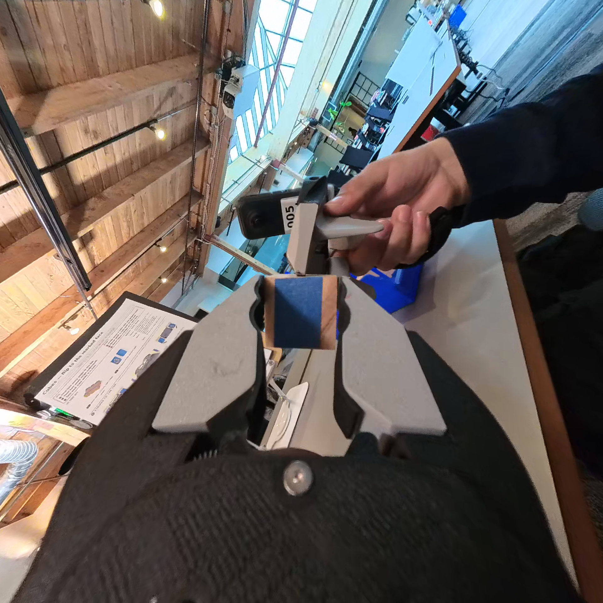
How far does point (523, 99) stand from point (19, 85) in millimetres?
3949

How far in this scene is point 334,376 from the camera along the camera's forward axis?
0.08 metres

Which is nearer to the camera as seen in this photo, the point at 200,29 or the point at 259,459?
the point at 259,459

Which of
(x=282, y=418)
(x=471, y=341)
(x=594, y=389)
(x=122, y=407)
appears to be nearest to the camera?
(x=122, y=407)

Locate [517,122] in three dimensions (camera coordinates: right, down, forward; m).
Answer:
(0.183, -0.152, 0.215)

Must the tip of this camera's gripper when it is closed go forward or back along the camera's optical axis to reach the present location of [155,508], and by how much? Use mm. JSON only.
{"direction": "back", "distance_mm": 107}

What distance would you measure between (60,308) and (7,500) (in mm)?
3688

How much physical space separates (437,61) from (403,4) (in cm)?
451.9

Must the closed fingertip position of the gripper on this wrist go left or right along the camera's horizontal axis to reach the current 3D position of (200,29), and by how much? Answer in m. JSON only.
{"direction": "left", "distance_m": 1.357}

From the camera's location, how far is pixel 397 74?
2.85 metres

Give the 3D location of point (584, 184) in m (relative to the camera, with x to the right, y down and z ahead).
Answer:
(0.253, -0.105, 0.226)

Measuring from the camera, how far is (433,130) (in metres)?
3.33

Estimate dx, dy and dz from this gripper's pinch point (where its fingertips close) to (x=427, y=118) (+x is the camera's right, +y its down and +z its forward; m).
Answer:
(0.773, -1.105, 1.398)

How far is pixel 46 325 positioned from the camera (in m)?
3.42

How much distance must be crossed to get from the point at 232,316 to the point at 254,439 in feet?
6.90

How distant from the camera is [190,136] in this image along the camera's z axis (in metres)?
4.51

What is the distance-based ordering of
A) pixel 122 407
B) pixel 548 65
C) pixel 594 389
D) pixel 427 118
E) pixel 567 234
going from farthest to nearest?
pixel 548 65 → pixel 427 118 → pixel 567 234 → pixel 594 389 → pixel 122 407

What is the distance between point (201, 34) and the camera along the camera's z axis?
11.314 ft

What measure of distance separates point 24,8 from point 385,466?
11.116 ft

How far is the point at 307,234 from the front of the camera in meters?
0.15

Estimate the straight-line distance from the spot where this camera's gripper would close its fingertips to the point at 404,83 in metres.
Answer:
3.87

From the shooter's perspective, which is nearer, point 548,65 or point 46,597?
point 46,597

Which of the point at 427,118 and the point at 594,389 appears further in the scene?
the point at 427,118

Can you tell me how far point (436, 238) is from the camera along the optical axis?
212mm

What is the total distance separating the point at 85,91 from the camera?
235.4 centimetres

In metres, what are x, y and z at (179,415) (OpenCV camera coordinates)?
(-0.031, 0.029, 0.065)

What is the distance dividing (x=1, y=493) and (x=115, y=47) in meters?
5.75
